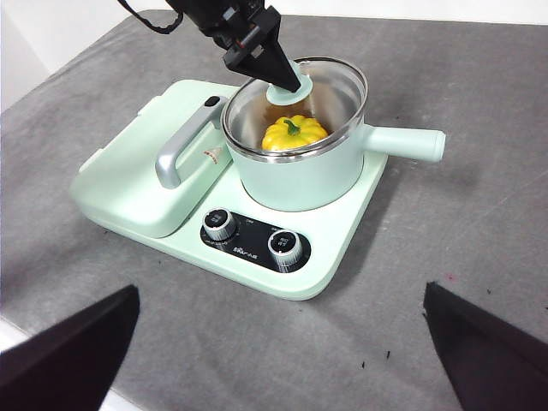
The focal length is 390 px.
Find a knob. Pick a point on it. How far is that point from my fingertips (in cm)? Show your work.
Where the fingertips would meet: at (283, 297), depth ≈ 12.3 cm
Knob: at (219, 224), depth ≈ 42.4 cm
Forward = object depth − fingertip depth = 42.4 − 12.3 = 30.1 cm
Right of the fingertips ≈ -6.8 cm
Down from the fingertips ≈ -0.7 cm
Straight-line distance = √(forward² + right² + down²) = √(30.1² + (-6.8)² + (-0.7)²) = 30.9 cm
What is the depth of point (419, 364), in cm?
36.6
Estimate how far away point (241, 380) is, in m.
0.385
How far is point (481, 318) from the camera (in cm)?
9.6
